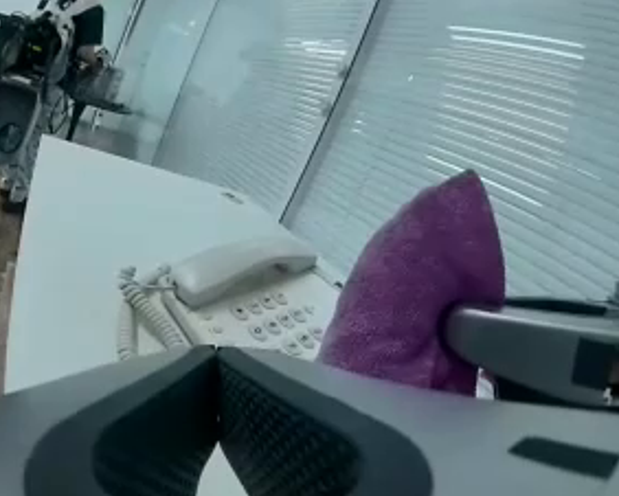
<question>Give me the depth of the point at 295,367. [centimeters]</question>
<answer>The depth is 10.8 cm.</answer>
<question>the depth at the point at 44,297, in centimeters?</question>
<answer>I'd estimate 23.0 cm.</answer>
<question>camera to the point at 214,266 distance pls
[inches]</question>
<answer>Estimated at 12.8 in.</answer>
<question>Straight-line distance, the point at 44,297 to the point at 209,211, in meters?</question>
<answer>I get 0.463 m.</answer>
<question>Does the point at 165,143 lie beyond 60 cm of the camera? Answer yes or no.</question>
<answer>Yes.</answer>
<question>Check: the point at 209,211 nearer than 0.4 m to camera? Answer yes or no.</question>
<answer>No.</answer>
